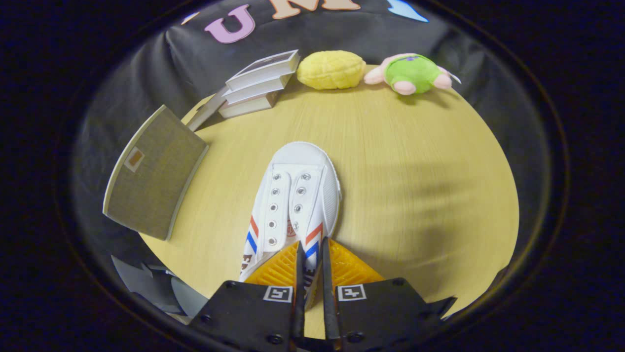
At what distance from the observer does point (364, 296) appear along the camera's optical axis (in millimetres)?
56

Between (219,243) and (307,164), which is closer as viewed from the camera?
(307,164)

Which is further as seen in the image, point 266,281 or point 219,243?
point 219,243

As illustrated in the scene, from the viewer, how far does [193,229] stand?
22.6 centimetres

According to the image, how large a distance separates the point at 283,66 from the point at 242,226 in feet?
1.209

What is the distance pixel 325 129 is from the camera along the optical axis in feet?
0.859

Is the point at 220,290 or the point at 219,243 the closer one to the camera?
the point at 220,290

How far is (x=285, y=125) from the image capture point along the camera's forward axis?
0.294 m

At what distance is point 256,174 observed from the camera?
0.811 ft

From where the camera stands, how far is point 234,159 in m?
0.283

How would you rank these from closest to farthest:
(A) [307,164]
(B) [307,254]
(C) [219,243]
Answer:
1. (B) [307,254]
2. (A) [307,164]
3. (C) [219,243]

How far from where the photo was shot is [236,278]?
16.4cm

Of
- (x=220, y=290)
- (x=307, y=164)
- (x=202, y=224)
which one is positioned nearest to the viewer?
(x=220, y=290)

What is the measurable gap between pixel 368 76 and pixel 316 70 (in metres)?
0.122

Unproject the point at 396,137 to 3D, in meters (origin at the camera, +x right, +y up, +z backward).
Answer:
(0.126, 0.067, -0.215)

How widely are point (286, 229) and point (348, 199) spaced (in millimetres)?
84

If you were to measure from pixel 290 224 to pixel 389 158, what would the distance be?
159 millimetres

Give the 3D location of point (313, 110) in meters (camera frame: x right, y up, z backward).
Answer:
(0.002, 0.150, -0.300)

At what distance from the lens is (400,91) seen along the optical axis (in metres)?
0.238

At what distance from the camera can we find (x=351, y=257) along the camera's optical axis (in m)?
0.108

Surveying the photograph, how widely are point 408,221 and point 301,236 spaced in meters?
0.120

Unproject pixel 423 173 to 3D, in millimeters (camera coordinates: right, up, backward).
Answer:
(145, 6, -175)

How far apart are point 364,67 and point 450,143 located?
0.266 meters
